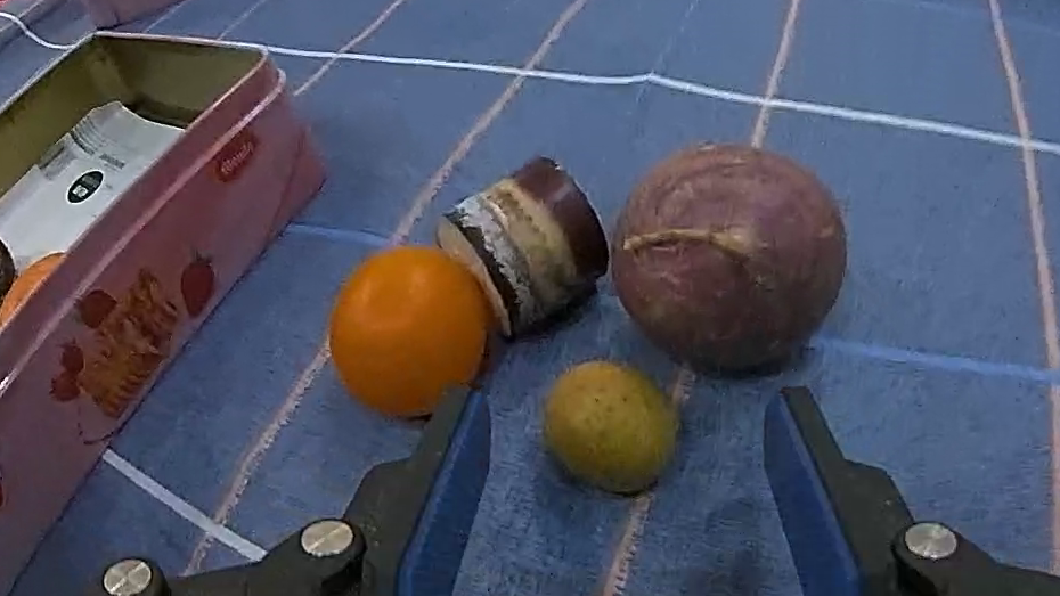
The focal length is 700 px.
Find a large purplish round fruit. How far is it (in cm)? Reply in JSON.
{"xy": [731, 243], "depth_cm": 12.7}
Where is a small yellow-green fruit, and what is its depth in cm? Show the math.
Pixel: (611, 423)
Endpoints: (548, 395), (670, 456)
Apparent size = √((670 − 548)² + (456 − 395)²) = 136 px
Physical size ≈ 2.7 cm
Depth = focal length × physical size ÷ apparent size = 700 × 2.7 ÷ 136 = 13.9 cm
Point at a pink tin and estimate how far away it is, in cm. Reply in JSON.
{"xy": [34, 413], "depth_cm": 12.5}
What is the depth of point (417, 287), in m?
0.145
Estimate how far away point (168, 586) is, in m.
0.063
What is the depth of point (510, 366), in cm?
16.2
